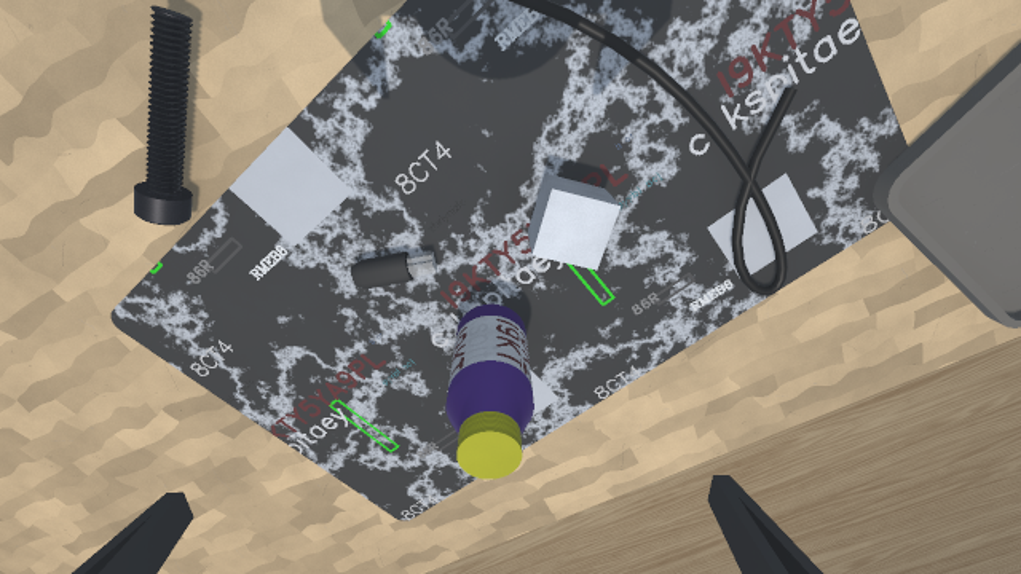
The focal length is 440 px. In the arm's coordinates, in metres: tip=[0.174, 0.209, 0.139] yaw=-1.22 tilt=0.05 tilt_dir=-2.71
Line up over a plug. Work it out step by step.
Plug: at (391, 268)
Where the gripper would land: (481, 202)
Offset right in the picture: about -0.054 m
Offset up in the picture: about -0.034 m
Picture right, in the arm's axes = (cos(yaw), sin(yaw)) = (cos(-1.22), sin(-1.22)) = (0.344, -0.939)
Picture up, in the arm's axes = (-sin(yaw), cos(yaw)) = (0.939, 0.344)
Move = offset right * picture right + offset up * picture up = -0.054 * (0.344, -0.939) + (-0.034) * (0.939, 0.344) = (-0.051, 0.039) m
Goal = tip + move = (0.174, 0.209) + (-0.051, 0.039) = (0.123, 0.248) m
Length of the move = sqrt((-0.051)^2 + 0.039^2) = 0.064 m
Lined up before moving (within 0.02 m)? 0.064 >= 0.02, so no
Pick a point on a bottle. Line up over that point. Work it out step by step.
Bottle: at (490, 391)
Where the gripper would land: (481, 202)
Offset right in the picture: about 0.003 m
Offset up in the picture: about -0.071 m
Picture right, in the arm's axes = (cos(yaw), sin(yaw)) = (cos(-1.22), sin(-1.22)) = (0.344, -0.939)
Picture up, in the arm's axes = (-sin(yaw), cos(yaw)) = (0.939, 0.344)
Move = offset right * picture right + offset up * picture up = 0.003 * (0.344, -0.939) + (-0.071) * (0.939, 0.344) = (-0.066, -0.027) m
Goal = tip + move = (0.174, 0.209) + (-0.066, -0.027) = (0.108, 0.182) m
Length of the move = sqrt((-0.066)^2 + (-0.027)^2) = 0.071 m
Lined up before moving (within 0.02 m)? 0.071 >= 0.02, so no
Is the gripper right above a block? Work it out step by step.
Block: at (571, 222)
Where the gripper would land: (481, 202)
Offset right in the picture: about 0.046 m
Offset up in the picture: about -0.001 m
Picture right, in the arm's axes = (cos(yaw), sin(yaw)) = (cos(-1.22), sin(-1.22)) = (0.344, -0.939)
Picture up, in the arm's axes = (-sin(yaw), cos(yaw)) = (0.939, 0.344)
Move = offset right * picture right + offset up * picture up = 0.046 * (0.344, -0.939) + (-0.001) * (0.939, 0.344) = (0.015, -0.044) m
Goal = tip + move = (0.174, 0.209) + (0.015, -0.044) = (0.189, 0.165) m
Length of the move = sqrt(0.015^2 + (-0.044)^2) = 0.046 m
Lined up (within 0.02 m)? 0.046 >= 0.02, so no
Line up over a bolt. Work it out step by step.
Bolt: at (166, 121)
Where the gripper would land: (481, 202)
Offset right in the picture: about -0.153 m
Offset up in the picture: about 0.047 m
Picture right, in the arm's axes = (cos(yaw), sin(yaw)) = (cos(-1.22), sin(-1.22)) = (0.344, -0.939)
Picture up, in the arm's axes = (-sin(yaw), cos(yaw)) = (0.939, 0.344)
Move = offset right * picture right + offset up * picture up = -0.153 * (0.344, -0.939) + 0.047 * (0.939, 0.344) = (-0.008, 0.160) m
Goal = tip + move = (0.174, 0.209) + (-0.008, 0.160) = (0.166, 0.369) m
Length of the move = sqrt((-0.008)^2 + 0.160^2) = 0.160 m
Lined up before moving (within 0.02 m)? 0.160 >= 0.02, so no
